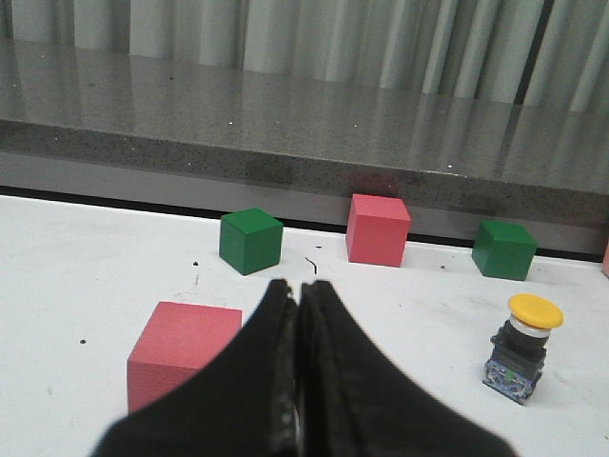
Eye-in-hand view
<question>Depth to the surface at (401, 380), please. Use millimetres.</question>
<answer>That's 76 millimetres.</answer>
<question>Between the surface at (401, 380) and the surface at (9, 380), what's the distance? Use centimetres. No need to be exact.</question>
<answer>I'd say 34 centimetres.</answer>
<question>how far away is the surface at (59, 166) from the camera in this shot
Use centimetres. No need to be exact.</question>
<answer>Depth: 57 centimetres.</answer>
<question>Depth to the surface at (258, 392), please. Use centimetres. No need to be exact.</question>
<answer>I'd estimate 7 centimetres.</answer>
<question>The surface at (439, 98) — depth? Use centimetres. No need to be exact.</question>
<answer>109 centimetres, roughly.</answer>
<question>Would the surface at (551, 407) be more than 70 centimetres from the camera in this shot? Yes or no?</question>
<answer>No</answer>
